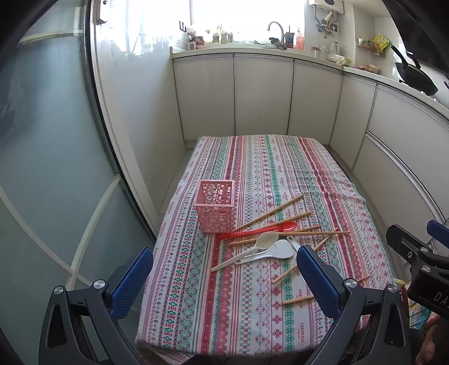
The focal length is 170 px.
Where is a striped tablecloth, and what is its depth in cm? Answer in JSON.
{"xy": [252, 314], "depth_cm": 26.0}
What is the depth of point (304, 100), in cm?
100.7
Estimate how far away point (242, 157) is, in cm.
63.5
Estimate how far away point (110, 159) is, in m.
0.332
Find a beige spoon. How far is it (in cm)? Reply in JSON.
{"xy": [265, 241], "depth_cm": 36.6}
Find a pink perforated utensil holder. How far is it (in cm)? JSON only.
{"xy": [215, 206], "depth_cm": 32.2}
